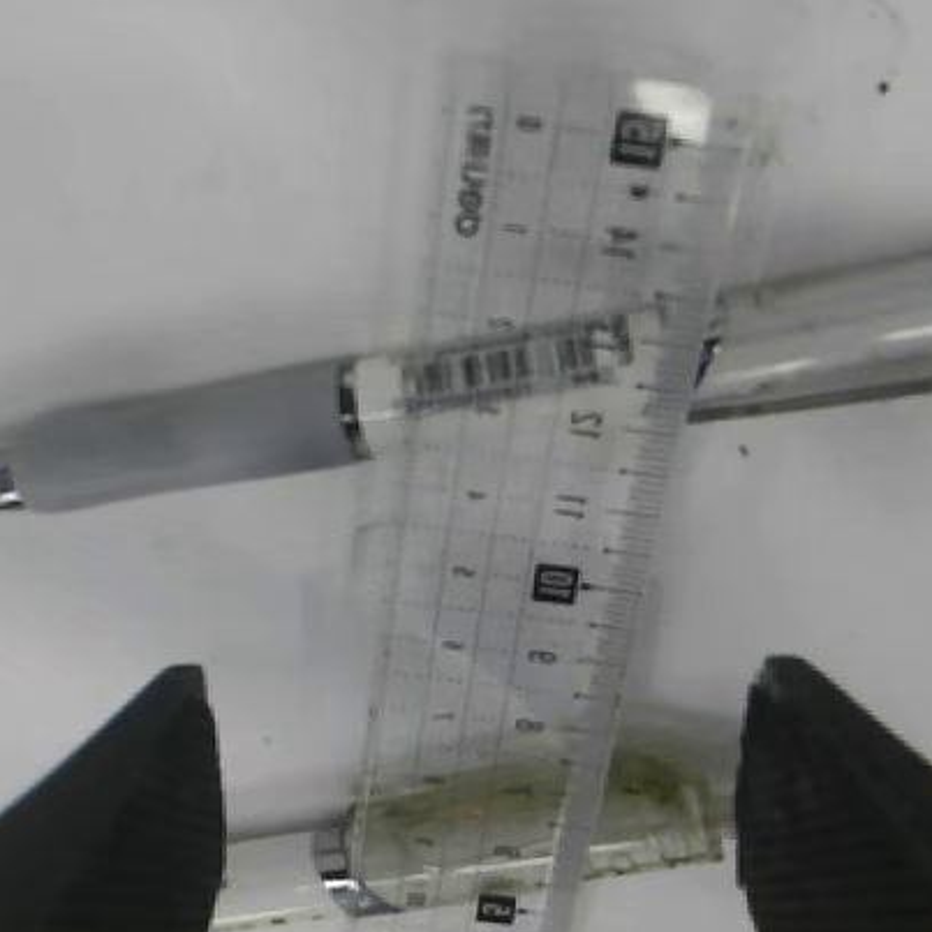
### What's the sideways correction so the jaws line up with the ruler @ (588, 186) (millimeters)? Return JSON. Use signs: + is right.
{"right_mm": 13}

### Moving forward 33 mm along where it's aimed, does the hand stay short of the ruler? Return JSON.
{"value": false}

